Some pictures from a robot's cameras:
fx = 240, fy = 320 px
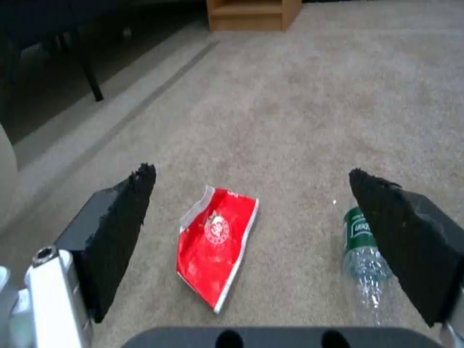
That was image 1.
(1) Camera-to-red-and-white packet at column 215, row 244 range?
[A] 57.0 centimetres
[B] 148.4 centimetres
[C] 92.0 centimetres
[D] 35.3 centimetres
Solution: D
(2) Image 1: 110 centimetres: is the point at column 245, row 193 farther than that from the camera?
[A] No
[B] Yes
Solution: A
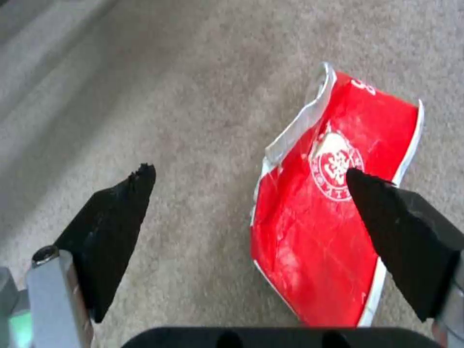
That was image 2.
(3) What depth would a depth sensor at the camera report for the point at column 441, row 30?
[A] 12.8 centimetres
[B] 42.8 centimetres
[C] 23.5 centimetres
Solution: C
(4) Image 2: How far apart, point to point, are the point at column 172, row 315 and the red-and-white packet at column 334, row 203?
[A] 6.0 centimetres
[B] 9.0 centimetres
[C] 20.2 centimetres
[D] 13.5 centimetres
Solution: D
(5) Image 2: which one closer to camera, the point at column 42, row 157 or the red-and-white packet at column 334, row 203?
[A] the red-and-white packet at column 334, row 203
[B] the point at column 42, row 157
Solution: A
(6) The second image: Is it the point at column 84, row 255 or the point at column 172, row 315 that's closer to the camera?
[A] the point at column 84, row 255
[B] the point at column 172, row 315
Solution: A
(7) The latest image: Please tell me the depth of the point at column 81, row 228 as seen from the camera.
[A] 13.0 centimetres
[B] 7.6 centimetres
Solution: B
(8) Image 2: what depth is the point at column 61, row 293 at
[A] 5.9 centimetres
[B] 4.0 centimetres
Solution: A
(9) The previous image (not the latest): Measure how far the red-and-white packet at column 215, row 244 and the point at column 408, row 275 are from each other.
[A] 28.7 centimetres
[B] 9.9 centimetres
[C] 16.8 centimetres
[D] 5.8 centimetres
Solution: A
